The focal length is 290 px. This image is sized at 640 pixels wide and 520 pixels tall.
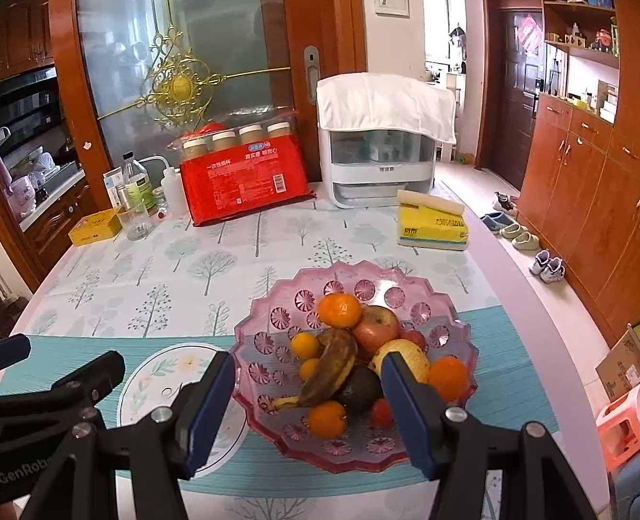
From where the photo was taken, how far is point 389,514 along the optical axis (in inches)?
8.14

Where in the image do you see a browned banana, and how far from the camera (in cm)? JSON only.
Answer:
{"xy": [330, 372], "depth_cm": 26.2}

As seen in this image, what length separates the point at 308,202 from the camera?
2.307 ft

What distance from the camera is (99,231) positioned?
65.3 cm

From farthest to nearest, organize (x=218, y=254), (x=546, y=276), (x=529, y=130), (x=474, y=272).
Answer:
(x=529, y=130) > (x=546, y=276) > (x=218, y=254) > (x=474, y=272)

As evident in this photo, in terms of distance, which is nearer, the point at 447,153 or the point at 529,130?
the point at 529,130

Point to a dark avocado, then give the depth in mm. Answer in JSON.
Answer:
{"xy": [357, 388], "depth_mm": 276}

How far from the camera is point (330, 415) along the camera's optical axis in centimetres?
24.7

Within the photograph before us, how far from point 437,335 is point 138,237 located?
0.702 meters

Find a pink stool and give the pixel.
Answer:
(626,424)

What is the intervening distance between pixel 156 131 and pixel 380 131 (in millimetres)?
626

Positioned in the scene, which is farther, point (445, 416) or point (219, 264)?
point (219, 264)

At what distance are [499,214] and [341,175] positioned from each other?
1.952 m

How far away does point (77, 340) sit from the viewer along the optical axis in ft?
1.287

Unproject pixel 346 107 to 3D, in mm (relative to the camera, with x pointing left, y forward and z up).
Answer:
(-54, 510, 296)

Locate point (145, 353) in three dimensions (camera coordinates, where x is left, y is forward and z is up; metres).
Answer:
(0.271, 0.379, -0.142)

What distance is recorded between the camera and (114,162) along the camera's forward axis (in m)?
0.723

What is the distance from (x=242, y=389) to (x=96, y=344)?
13.32 inches

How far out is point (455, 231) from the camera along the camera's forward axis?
0.506 metres

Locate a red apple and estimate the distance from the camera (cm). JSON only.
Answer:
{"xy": [376, 324], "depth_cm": 33.3}

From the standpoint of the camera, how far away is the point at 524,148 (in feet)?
7.255

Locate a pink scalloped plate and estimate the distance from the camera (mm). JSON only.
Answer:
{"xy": [258, 334], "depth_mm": 341}
